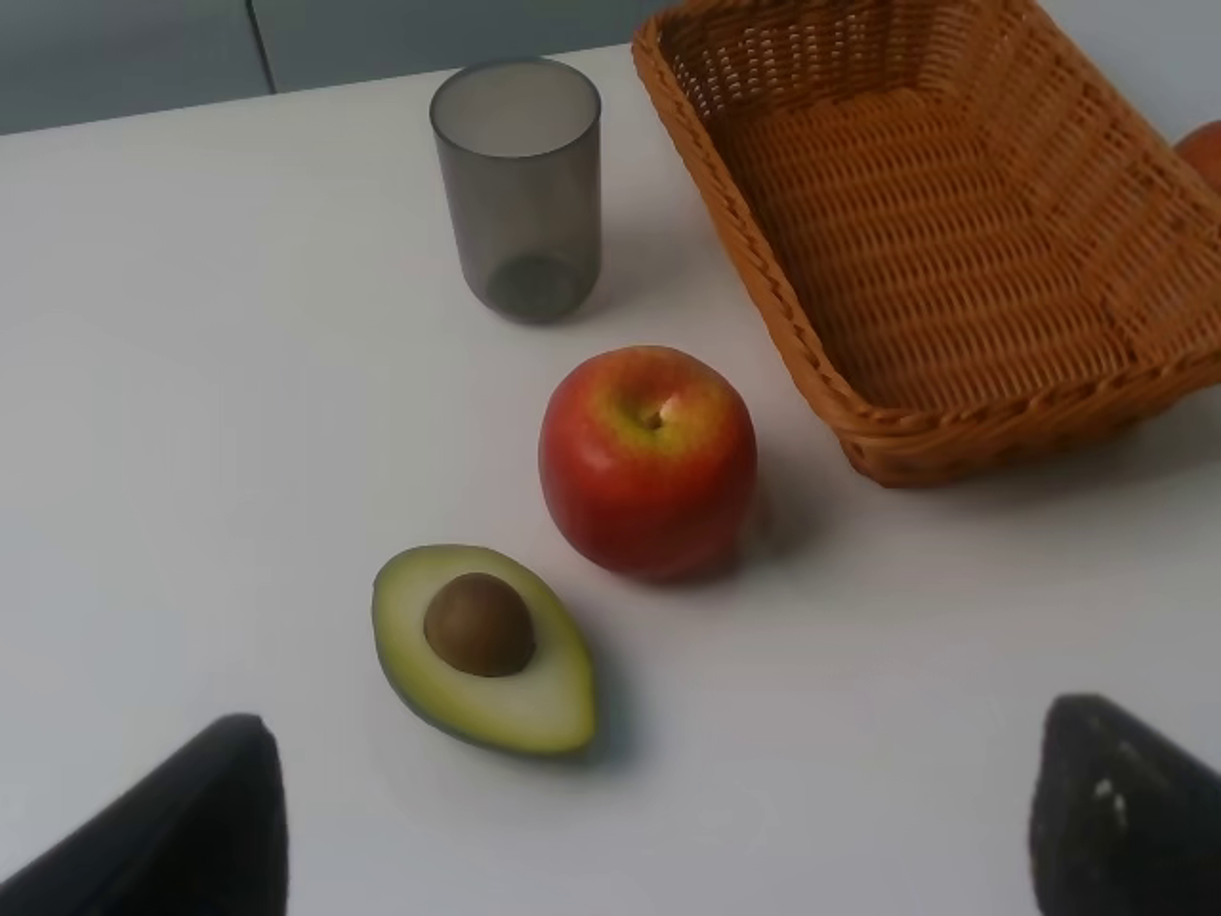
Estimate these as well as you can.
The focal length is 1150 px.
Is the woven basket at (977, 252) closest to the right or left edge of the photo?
right
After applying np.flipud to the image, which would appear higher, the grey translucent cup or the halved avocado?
the halved avocado
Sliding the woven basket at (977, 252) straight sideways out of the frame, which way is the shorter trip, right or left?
right
